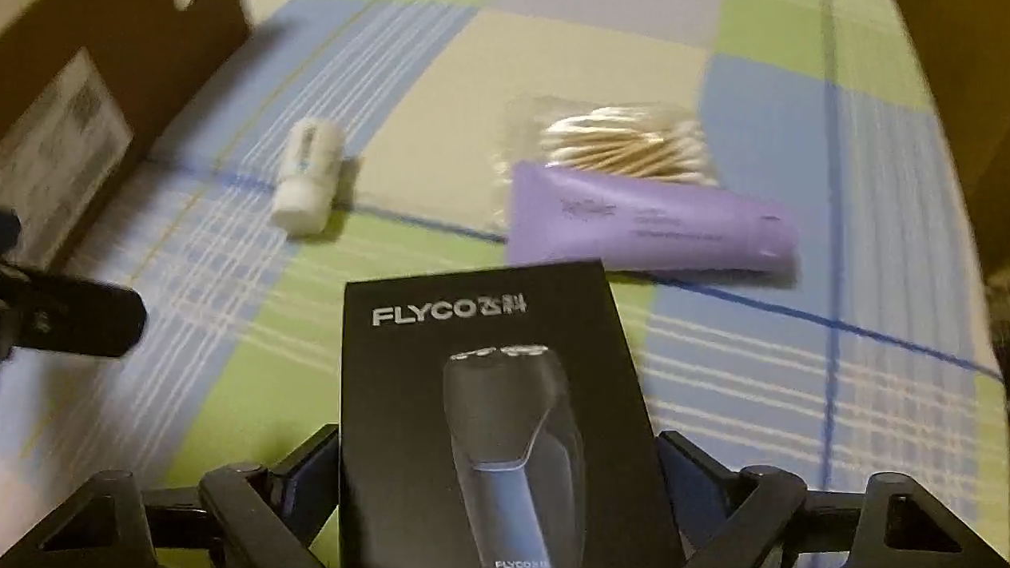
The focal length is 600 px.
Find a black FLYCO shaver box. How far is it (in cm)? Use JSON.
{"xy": [501, 469], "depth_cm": 12.2}
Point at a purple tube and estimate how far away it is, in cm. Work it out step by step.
Pixel: (567, 213)
Edge pixels: (650, 270), (656, 180)
Size in the image = √((656 - 650)² + (270 - 180)²) = 90 px
True size ≈ 3.5 cm
Depth = focal length × true size / size in the image = 600 × 3.5 / 90 = 23.3 cm
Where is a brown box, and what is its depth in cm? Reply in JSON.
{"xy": [39, 73], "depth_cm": 19.8}
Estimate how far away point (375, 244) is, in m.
0.244
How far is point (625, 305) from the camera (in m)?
0.223
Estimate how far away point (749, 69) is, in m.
0.307
